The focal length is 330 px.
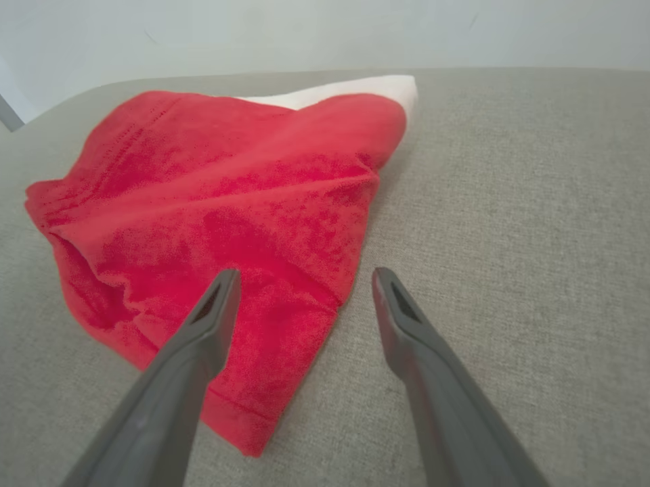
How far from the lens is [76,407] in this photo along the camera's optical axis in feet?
0.456

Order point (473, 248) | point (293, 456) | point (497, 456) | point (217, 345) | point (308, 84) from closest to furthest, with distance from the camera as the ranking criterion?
point (497, 456), point (217, 345), point (293, 456), point (473, 248), point (308, 84)

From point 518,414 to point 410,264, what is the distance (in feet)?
0.226

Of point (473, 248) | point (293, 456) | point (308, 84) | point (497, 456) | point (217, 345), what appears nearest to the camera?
point (497, 456)

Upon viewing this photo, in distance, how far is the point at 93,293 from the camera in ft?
0.452

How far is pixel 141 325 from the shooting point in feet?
0.408

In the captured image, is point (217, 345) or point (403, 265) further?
point (403, 265)

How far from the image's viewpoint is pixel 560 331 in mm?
125

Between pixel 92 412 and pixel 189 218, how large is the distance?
94 mm

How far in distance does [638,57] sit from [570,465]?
18.99 inches

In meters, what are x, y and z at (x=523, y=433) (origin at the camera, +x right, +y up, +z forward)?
(0.064, -0.062, 0.108)

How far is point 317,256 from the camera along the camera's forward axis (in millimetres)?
136

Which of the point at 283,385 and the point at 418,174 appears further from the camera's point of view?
the point at 418,174

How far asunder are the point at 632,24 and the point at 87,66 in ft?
3.136

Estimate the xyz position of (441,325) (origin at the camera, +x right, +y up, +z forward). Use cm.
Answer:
(4.6, -3.3, 13.4)

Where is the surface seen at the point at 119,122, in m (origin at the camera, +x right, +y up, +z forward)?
(-0.112, 0.066, 0.175)

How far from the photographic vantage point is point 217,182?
0.489ft

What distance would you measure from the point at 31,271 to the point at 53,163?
0.146m

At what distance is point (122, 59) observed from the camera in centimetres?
65.5

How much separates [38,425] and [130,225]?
9.9 cm

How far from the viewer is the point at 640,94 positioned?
0.229m

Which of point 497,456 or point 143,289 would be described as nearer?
point 497,456

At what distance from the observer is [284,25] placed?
0.494 m
